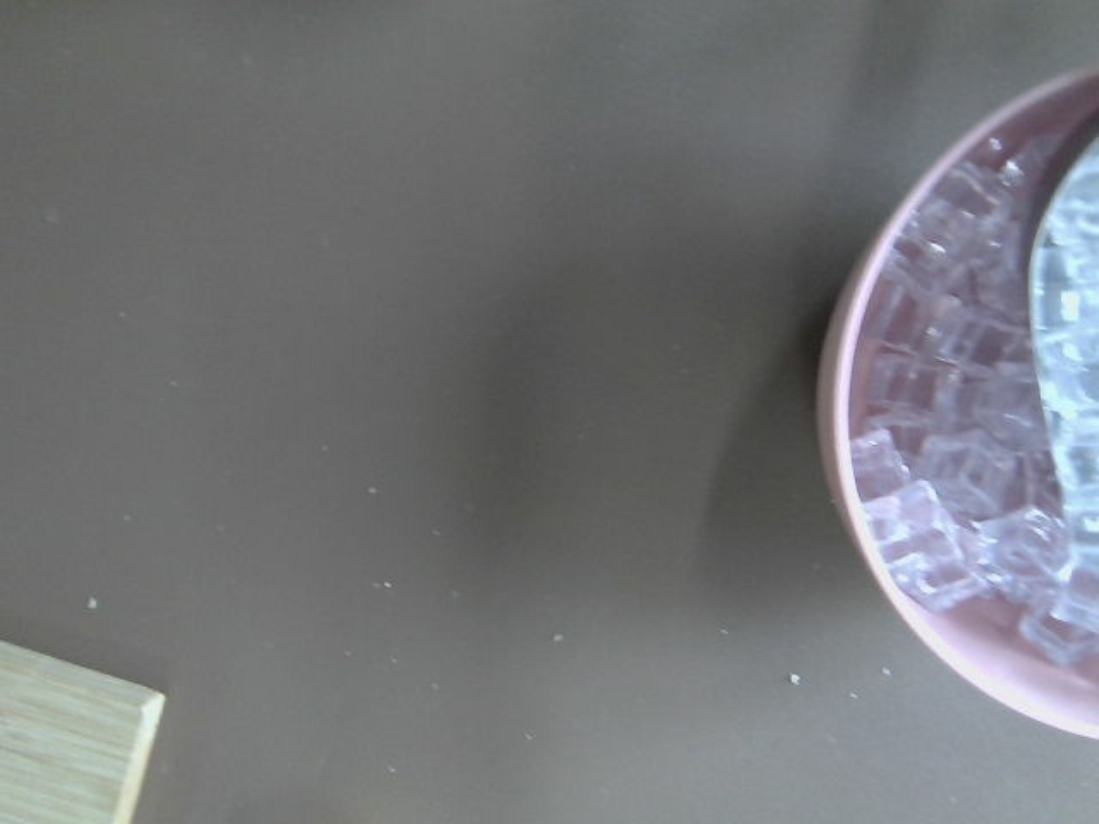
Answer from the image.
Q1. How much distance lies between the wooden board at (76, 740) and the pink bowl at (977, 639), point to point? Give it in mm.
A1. Around 338 mm

